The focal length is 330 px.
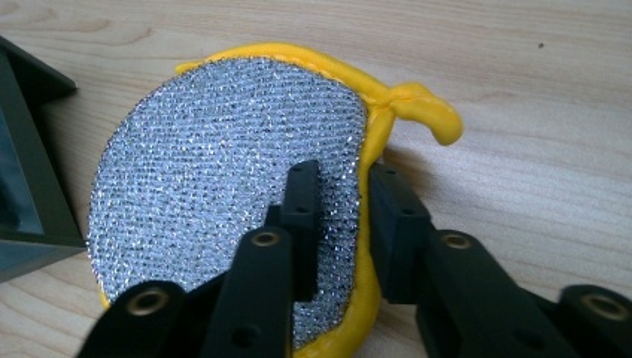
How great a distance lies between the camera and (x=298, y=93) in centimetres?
9.5

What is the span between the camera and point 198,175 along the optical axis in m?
0.10

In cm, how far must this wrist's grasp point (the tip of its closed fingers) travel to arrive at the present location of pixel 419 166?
3.3

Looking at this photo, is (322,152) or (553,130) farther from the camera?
(553,130)

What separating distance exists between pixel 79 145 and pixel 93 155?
12 mm

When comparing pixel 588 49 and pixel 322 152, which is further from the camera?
pixel 588 49

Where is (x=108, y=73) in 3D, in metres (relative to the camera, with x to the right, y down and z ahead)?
(-0.111, -0.056, 0.172)

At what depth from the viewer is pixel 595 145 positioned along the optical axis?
108 mm

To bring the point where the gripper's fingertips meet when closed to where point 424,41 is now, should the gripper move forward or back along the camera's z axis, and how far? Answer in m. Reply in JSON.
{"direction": "forward", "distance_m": 0.021}

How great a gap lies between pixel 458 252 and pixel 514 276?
0.183 feet

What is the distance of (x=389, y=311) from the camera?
0.11 metres

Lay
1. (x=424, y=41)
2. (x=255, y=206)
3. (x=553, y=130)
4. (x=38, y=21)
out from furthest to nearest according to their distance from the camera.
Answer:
(x=38, y=21) → (x=424, y=41) → (x=553, y=130) → (x=255, y=206)

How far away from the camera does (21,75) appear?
0.506 ft

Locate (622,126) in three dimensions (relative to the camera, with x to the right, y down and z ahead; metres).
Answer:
(0.103, -0.018, 0.108)

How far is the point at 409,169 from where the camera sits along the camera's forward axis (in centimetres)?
12.1

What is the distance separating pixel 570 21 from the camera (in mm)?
121

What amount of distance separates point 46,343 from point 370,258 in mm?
149

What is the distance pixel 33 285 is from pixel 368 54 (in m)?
0.18

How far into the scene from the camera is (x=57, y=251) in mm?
137

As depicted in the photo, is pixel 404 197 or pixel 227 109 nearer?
pixel 404 197

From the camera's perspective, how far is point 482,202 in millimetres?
112

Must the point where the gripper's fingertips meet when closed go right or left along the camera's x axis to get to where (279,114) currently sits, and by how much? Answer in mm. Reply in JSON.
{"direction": "left", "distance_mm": 19}

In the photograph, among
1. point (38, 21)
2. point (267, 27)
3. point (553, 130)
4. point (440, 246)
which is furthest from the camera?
point (38, 21)

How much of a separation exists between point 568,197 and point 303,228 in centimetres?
9.3

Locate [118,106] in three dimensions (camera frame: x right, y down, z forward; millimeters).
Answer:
(-100, -37, 164)

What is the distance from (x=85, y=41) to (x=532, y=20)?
224mm

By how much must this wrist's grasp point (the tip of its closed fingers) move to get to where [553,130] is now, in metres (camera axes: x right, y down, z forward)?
(0.075, -0.023, 0.000)
